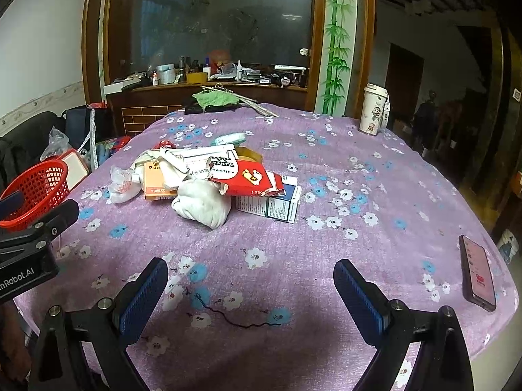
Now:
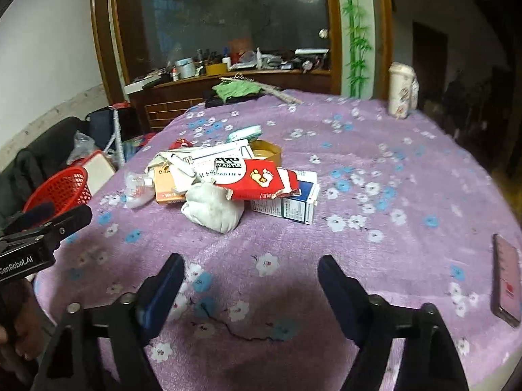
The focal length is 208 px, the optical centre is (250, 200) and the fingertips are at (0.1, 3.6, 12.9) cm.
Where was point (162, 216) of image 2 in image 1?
[148, 213]
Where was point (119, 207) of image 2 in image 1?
[100, 203]
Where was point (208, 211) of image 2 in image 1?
[200, 205]
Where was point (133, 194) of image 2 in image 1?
[119, 189]
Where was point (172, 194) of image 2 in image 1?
[161, 189]
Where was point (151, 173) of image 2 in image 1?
[138, 169]
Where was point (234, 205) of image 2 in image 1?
[224, 202]
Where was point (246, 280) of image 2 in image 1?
[237, 272]
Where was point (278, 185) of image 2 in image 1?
[266, 184]
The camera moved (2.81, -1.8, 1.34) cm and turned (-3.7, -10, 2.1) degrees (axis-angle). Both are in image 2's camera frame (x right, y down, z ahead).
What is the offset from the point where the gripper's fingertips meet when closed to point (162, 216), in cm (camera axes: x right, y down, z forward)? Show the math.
Same point in image 1: (148, 213)
Lens distortion: too large to triangulate
Depth: about 26.3 cm
Right of the camera: about -12.0 cm
Down from the camera: about 2.1 cm
From the fingertips = (right, down, depth) - fingertips = (-12.0, 2.1, 26.3) - (0.1, 3.6, 12.9) = (-12.1, -1.5, 13.4) cm
Between the fingers? no
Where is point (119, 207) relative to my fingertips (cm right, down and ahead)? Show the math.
Same point in image 1: (100, 203)
Lens distortion: too large to triangulate
Depth: about 28.6 cm
Right of the camera: about -21.3 cm
Down from the camera: about 1.1 cm
From the fingertips = (right, down, depth) - fingertips = (-21.3, 1.1, 28.6) - (0.1, 3.6, 12.9) = (-21.4, -2.5, 15.7) cm
Between the fingers? no
